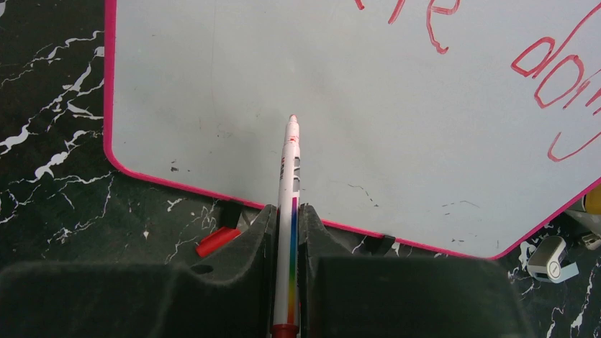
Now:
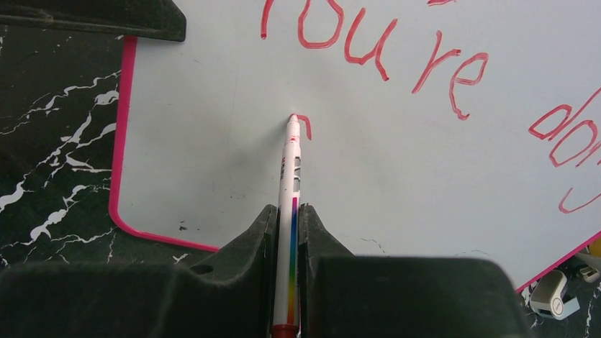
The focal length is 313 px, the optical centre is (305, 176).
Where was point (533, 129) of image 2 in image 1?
[516, 64]
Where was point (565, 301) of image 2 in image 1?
[563, 266]
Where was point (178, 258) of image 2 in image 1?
[172, 202]
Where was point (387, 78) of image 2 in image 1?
[362, 7]
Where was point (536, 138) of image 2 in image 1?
[519, 75]
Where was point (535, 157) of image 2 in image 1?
[520, 97]
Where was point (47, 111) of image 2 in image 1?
[49, 60]
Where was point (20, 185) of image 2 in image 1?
[25, 127]
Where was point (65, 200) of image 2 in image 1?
[67, 143]
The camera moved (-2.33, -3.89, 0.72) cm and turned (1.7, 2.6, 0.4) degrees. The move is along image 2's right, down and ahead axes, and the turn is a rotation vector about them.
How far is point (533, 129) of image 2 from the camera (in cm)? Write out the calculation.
In image 1: (516, 64)
Lens distortion: small
Corrected for the turn = (516, 64) rotated by (-1.7, -2.6, -0.4) degrees = (493, 76)
Parallax in y = 76 - 129 = -53 px
Pixels from centre = 76 - 176 = -100 px
Depth = (focal length * move down - pixels from centre * move ahead) / parallax = (313 * (-3.89) - (-100) * 0.72) / (-53) = (-1217.57 - (-72)) / (-53) = -1145.57 / (-53) = 21.6 cm
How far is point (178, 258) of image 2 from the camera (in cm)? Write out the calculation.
In image 1: (172, 202)
Lens distortion: small
Corrected for the turn = (172, 202) rotated by (-1.7, -2.6, -0.4) degrees = (155, 213)
Parallax in y = 213 - 258 = -45 px
Pixels from centre = 213 - 176 = 37 px
Depth = (focal length * move down - pixels from centre * move ahead) / parallax = (313 * (-3.89) - 37 * 0.72) / (-45) = (-1217.57 - 26.64) / (-45) = -1244.21 / (-45) = 27.6 cm
